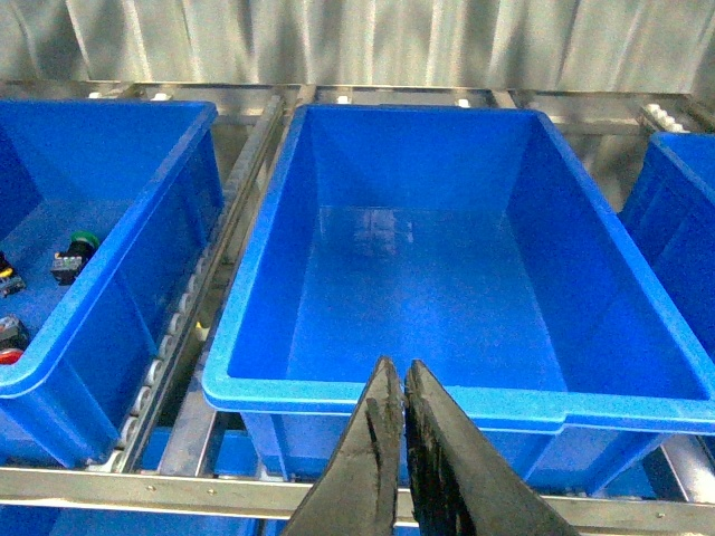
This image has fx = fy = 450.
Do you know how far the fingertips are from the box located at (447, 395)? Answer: 0.020 m
